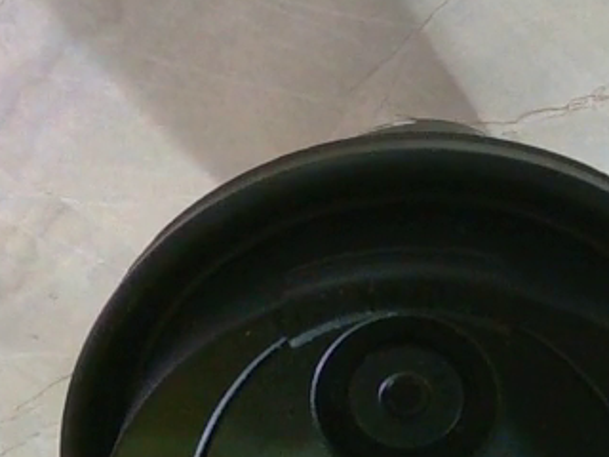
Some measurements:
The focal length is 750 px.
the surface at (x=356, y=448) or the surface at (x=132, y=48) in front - The surface at (x=356, y=448)
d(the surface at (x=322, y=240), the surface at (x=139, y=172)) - 0.129 meters
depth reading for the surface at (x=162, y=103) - 0.193 meters
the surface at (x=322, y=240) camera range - 0.079 meters
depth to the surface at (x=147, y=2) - 0.186 meters
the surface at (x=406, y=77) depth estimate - 0.183 meters
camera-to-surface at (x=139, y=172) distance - 0.199 meters
